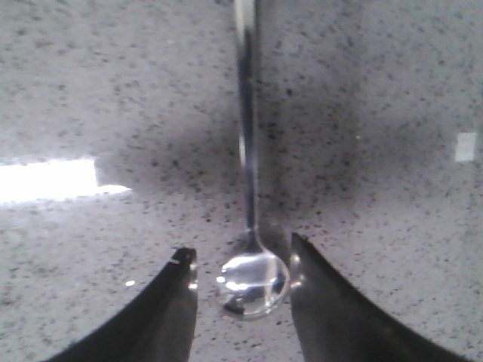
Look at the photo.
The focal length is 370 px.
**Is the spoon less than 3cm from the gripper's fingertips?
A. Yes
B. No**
B

